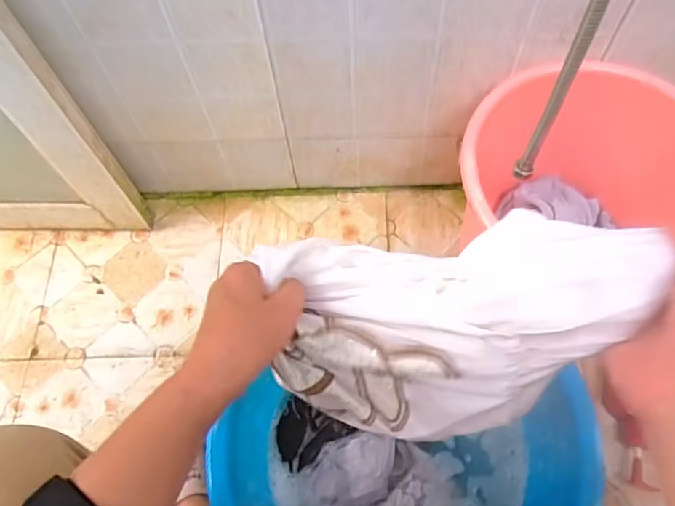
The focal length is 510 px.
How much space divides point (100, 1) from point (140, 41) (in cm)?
6.3

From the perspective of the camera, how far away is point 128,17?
24.74 inches

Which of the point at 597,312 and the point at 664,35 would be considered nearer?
the point at 597,312

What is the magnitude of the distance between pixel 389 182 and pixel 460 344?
1.960 ft

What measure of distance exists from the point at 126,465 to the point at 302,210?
0.68 m

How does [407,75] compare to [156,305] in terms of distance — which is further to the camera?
[156,305]

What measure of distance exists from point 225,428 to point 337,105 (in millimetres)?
474

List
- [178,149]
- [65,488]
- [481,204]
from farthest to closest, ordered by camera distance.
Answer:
1. [178,149]
2. [481,204]
3. [65,488]

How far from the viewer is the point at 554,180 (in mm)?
848

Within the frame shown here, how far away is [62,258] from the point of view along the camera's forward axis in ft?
3.02

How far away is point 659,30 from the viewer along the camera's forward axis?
64.0cm

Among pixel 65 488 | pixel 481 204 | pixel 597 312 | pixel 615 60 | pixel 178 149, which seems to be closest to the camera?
pixel 65 488

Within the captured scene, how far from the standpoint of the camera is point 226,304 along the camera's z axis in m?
0.35

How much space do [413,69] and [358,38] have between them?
91mm

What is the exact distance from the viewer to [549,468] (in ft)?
2.07

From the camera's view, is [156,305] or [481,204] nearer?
[481,204]

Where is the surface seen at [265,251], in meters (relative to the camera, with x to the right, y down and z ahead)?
(-0.054, -0.001, 0.388)

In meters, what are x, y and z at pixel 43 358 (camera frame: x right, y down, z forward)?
(-0.477, 0.171, 0.850)

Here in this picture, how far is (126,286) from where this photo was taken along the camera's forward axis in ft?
2.92

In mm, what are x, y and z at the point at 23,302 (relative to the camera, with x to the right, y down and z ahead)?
(-537, 85, 897)

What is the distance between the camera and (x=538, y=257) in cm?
34.8

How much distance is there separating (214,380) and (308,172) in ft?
2.10

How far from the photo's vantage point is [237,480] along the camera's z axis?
2.043 feet
